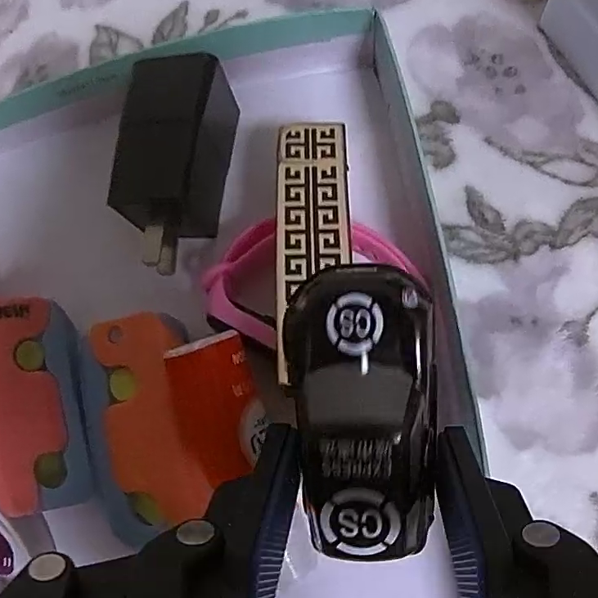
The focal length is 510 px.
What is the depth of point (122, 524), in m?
0.129
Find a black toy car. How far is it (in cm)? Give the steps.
Position in the image: (359, 325)
Edge pixels: (297, 414), (435, 409)
Size in pixels = sqrt((435 - 297)^2 + (414 - 409)^2) = 138 px
Physical size ≈ 2.9 cm
Depth = focal length * physical size / size in pixels = 510 * 2.9 / 138 = 10.7 cm
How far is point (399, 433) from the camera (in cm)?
9.9
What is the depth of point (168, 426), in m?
0.132
